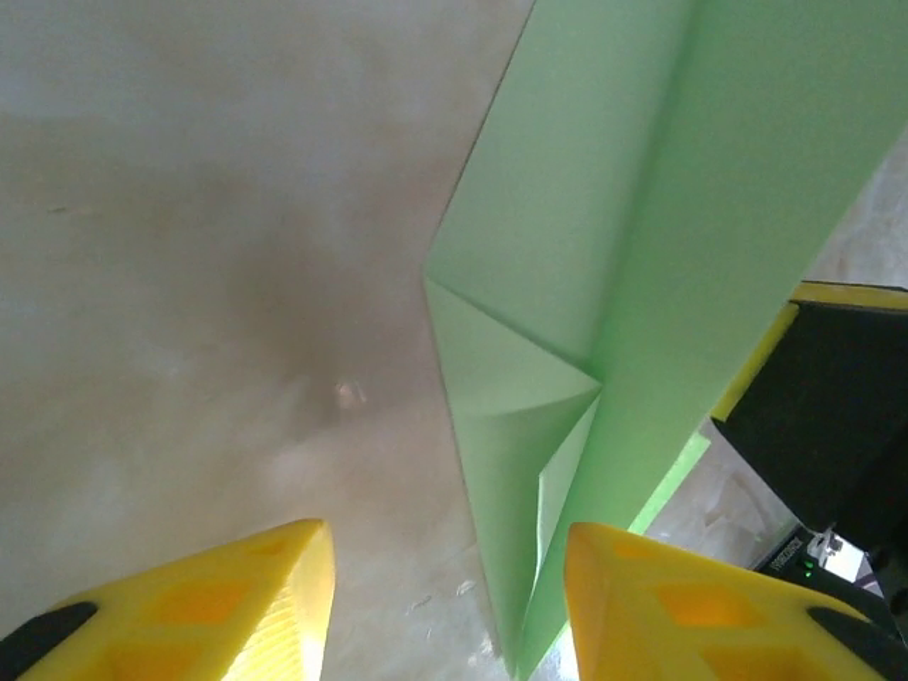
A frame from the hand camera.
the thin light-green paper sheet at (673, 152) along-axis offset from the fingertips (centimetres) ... 8
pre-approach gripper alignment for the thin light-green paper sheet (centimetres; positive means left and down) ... -6, -5
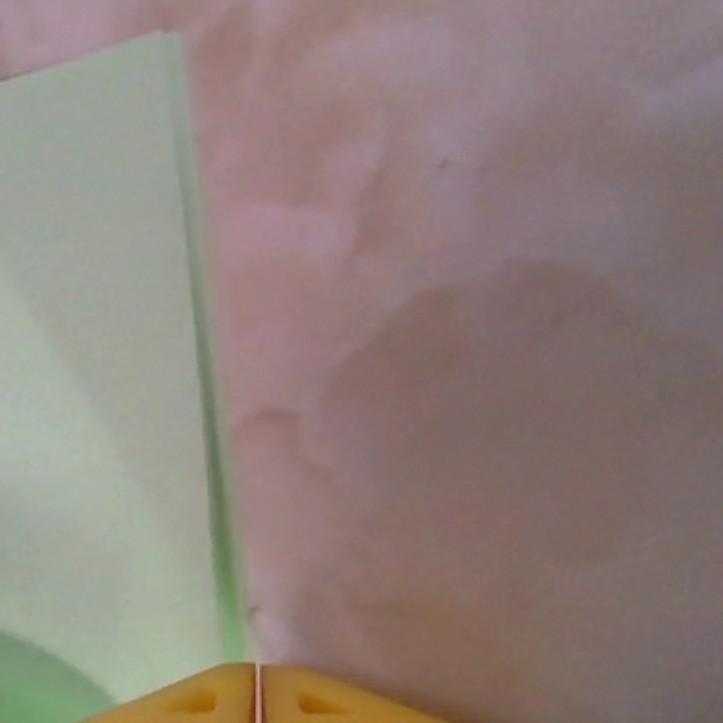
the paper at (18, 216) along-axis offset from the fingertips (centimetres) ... 4
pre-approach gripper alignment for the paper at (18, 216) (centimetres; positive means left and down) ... +3, -5
